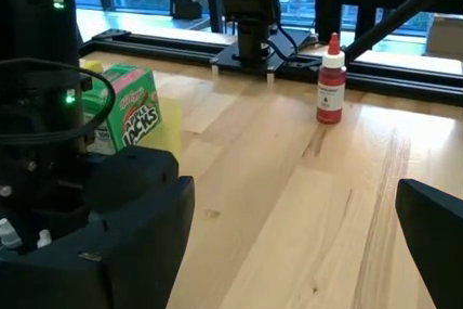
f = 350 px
In this image, is the red-capped bottle less than 700 millimeters from the tips of the fingers?
a: Yes b: No
-> a
How far in front of the end effector tip, along its axis, is the green carton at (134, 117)?
a: 156 millimeters b: 105 millimeters c: 231 millimeters
-> c
State whether the green carton appears left or right of the gripper.
a: right b: left
-> b
